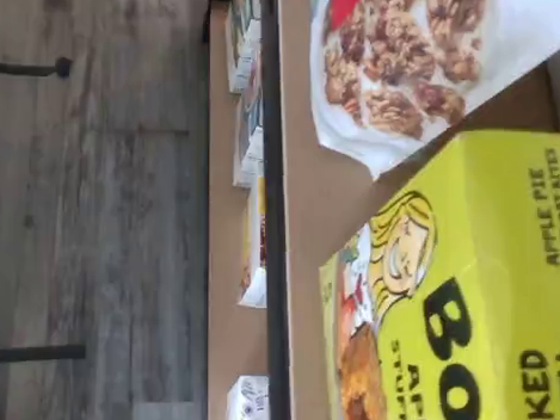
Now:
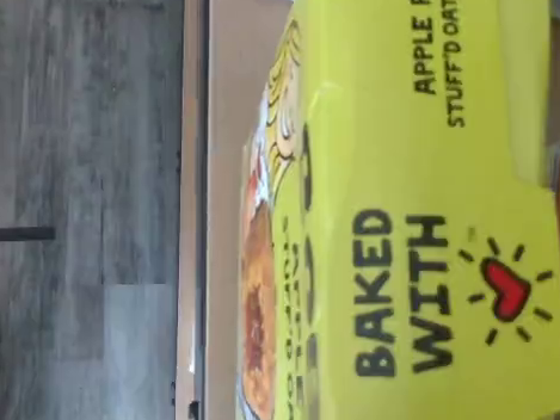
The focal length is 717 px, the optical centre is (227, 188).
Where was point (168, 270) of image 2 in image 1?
[196, 387]
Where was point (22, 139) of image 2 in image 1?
[55, 258]
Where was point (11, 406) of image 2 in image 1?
out of view
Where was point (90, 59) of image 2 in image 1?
[120, 182]
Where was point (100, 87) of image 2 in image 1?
[130, 208]
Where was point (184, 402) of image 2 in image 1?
out of view
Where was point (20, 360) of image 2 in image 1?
out of view
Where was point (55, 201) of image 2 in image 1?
[86, 319]
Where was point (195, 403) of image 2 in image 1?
out of view
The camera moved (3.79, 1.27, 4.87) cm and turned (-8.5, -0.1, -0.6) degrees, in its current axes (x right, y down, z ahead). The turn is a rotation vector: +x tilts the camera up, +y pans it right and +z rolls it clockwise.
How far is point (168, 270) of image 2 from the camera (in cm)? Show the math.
In image 1: (196, 387)
Lens distortion: small
Without the rotation = (196, 387) rotated by (8.5, 0.1, 0.6) degrees = (197, 276)
Shift in x = 197 - 168 = 29 px
Pixels from centre = 197 - 227 = -30 px
Depth = (focal length · move right - pixels from centre · move ahead) / shift = (717 · 3.79 - (-30) · 4.87) / 29 = (2717.43 - (-146.1)) / 29 = 2863.53 / 29 = 98.7 cm
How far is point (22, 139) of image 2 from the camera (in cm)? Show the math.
In image 1: (55, 258)
Lens distortion: small
Without the rotation = (55, 258) rotated by (8.5, 0.1, 0.6) degrees = (57, 150)
Shift in x = 57 - 22 = 35 px
Pixels from centre = 57 - 227 = -170 px
Depth = (focal length · move right - pixels from centre · move ahead) / shift = (717 · 3.79 - (-170) · 4.87) / 35 = (2717.43 - (-827.9)) / 35 = 3545.33 / 35 = 101.3 cm
